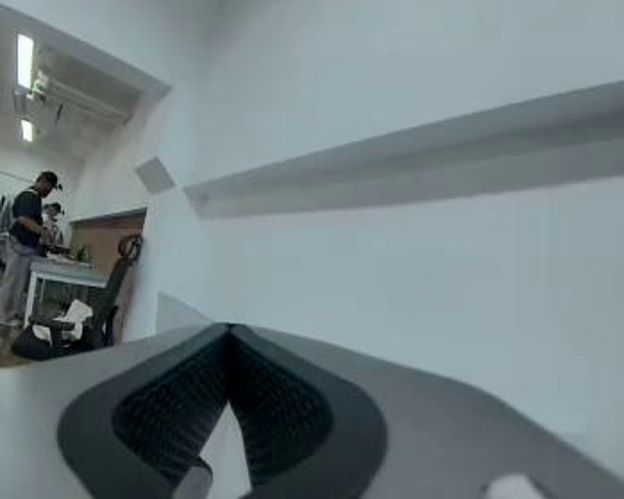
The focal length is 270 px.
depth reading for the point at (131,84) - 1.30 m
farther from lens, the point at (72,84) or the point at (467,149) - the point at (72,84)
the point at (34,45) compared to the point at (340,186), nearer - the point at (340,186)
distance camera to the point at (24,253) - 1.74 m
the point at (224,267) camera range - 1.31 m
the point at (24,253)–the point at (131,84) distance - 2.09 m
